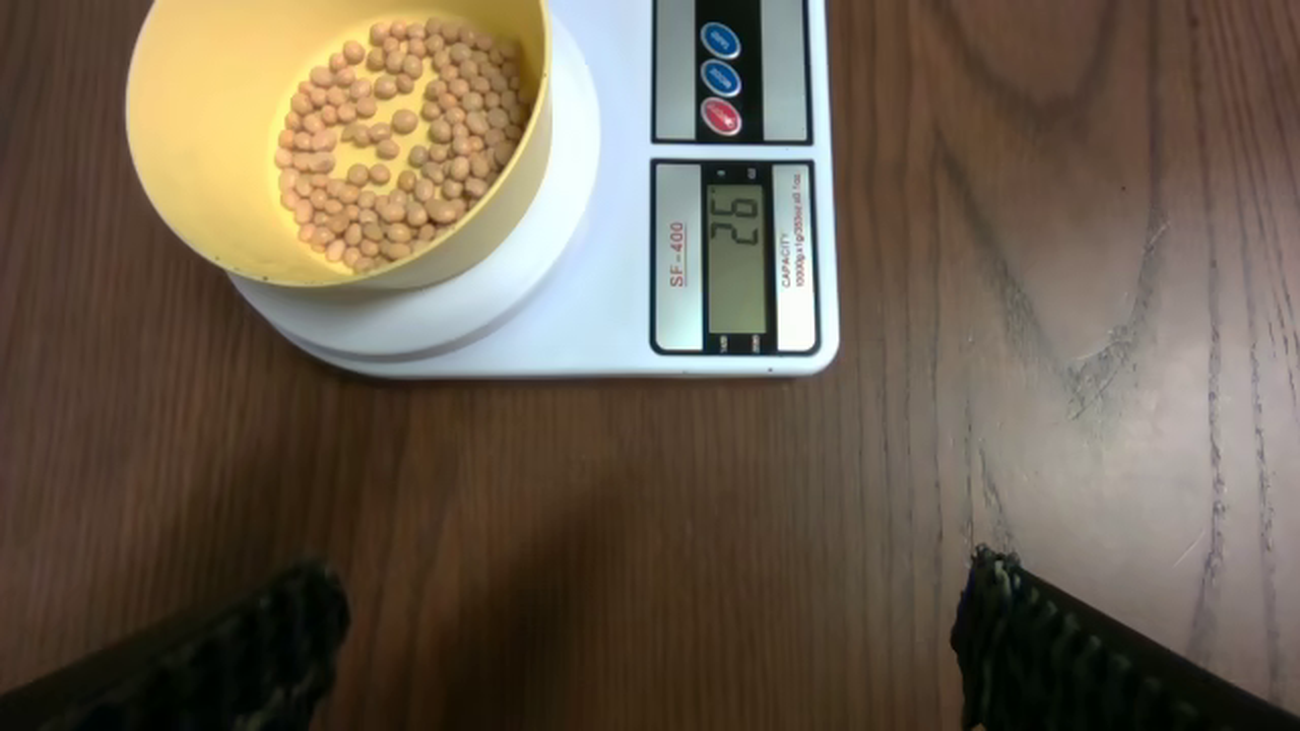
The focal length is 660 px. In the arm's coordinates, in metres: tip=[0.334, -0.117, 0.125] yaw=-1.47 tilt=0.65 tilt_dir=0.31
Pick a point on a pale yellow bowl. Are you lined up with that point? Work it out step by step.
Pale yellow bowl: at (206, 143)
Going straight down, the gripper lands at: (710, 535)
Error right in the picture ~ -0.147 m
Error up in the picture ~ 0.115 m
Picture right, in the arm's axes = (cos(yaw), sin(yaw)) = (cos(-1.47), sin(-1.47)) = (0.101, -0.995)
Picture up, in the arm's axes = (-sin(yaw), cos(yaw)) = (0.995, 0.101)
Move = error right * picture right + error up * picture up = -0.147 * (0.101, -0.995) + 0.115 * (0.995, 0.101) = (0.100, 0.158) m
Target = tip + move = (0.334, -0.117) + (0.100, 0.158) = (0.434, 0.041) m
Length of the move = sqrt(0.100**2 + 0.158**2) = 0.187 m
Lined up (within 0.02 m)? 0.187 >= 0.02, so no
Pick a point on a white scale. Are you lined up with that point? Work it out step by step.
White scale: at (612, 244)
Going straight down, the gripper lands at: (710, 535)
Error right in the picture ~ -0.032 m
Error up in the picture ~ 0.096 m
Picture right, in the arm's axes = (cos(yaw), sin(yaw)) = (cos(-1.47), sin(-1.47)) = (0.101, -0.995)
Picture up, in the arm's axes = (-sin(yaw), cos(yaw)) = (0.995, 0.101)
Move = error right * picture right + error up * picture up = -0.032 * (0.101, -0.995) + 0.096 * (0.995, 0.101) = (0.092, 0.042) m
Target = tip + move = (0.334, -0.117) + (0.092, 0.042) = (0.426, -0.075) m
Length of the move = sqrt(0.092**2 + 0.042**2) = 0.101 m
Lined up (within 0.02 m)? 0.101 >= 0.02, so no
